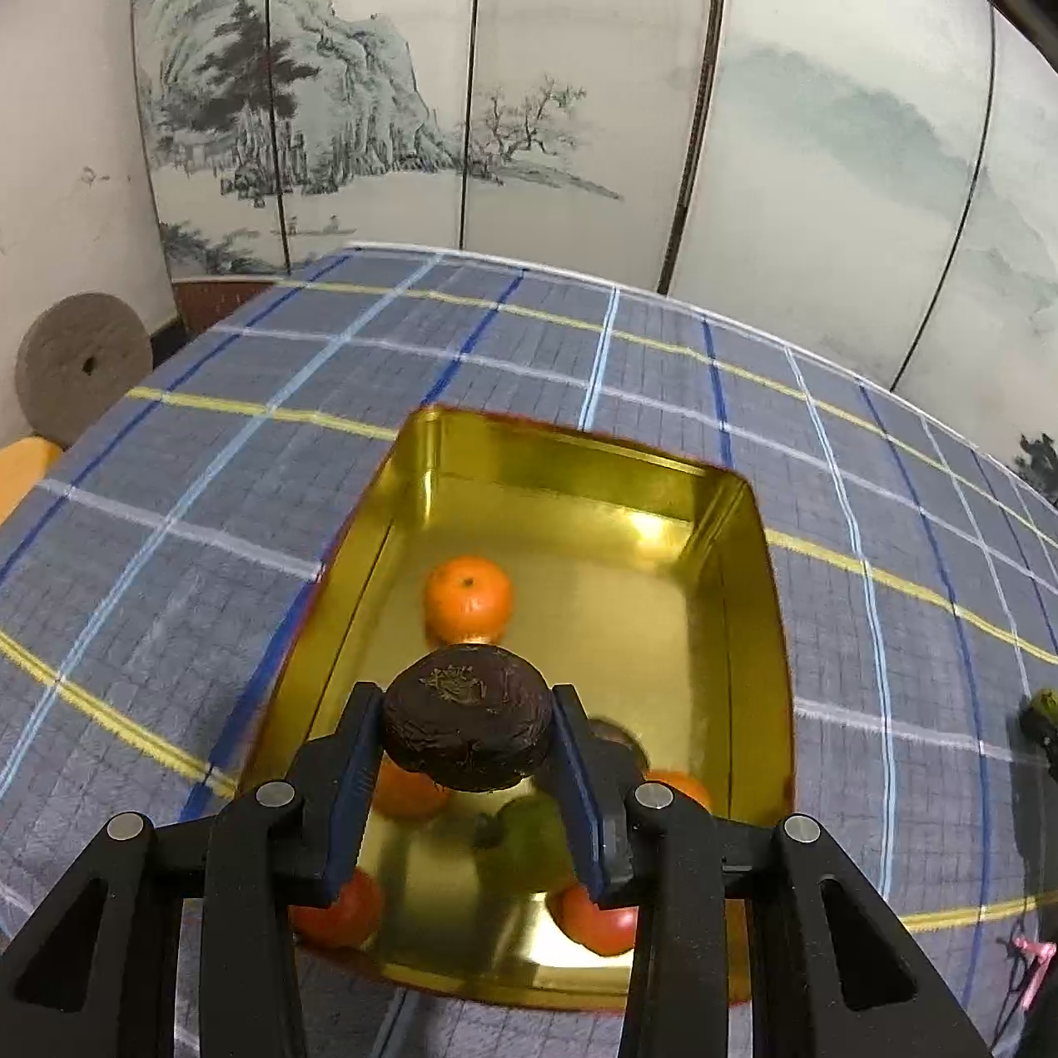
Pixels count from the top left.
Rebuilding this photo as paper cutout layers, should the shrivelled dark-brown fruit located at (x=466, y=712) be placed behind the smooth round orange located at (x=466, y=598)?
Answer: no
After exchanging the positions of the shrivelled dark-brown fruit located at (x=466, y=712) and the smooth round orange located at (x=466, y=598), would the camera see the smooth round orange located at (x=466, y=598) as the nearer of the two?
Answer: yes
